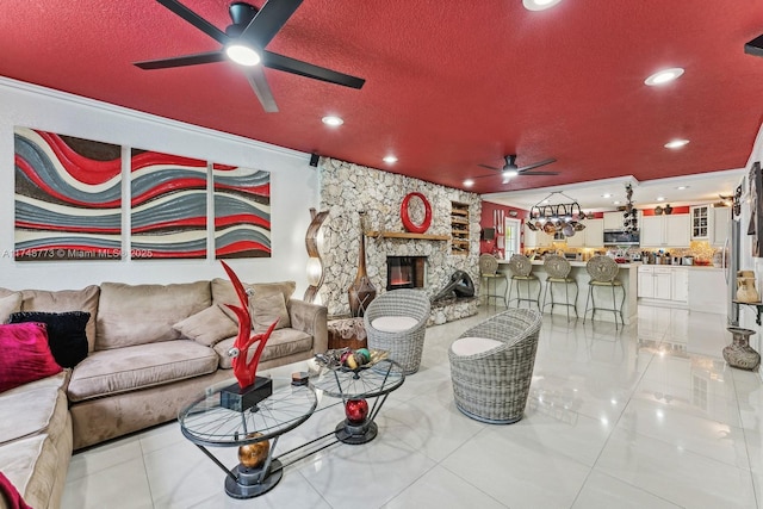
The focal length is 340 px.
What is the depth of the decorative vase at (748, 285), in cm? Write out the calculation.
Edge pixels: (748, 270), (748, 304)
Actual size ≈ 33.5 cm
Apparent size = 304 - 270 = 34 px
Distance from the camera = focal length × actual size / apparent size = 340 × 33.5 / 34 = 335.0 cm
